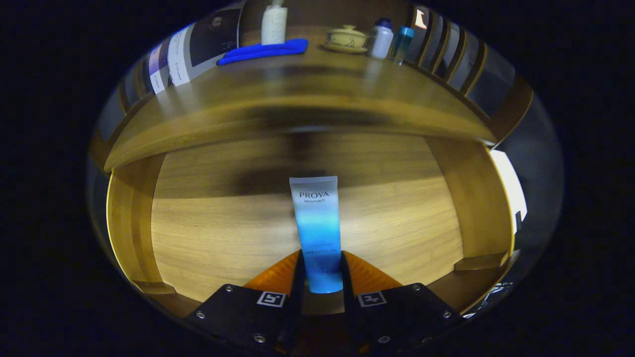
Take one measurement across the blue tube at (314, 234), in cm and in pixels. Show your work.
True span ≈ 3.2 cm
Endpoints: (299, 236), (339, 233)
Span in the image = sqrt((339 - 299)^2 + (236 - 233)^2) = 40 px
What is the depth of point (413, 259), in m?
0.16
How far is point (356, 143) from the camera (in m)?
0.23
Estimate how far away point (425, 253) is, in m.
0.17
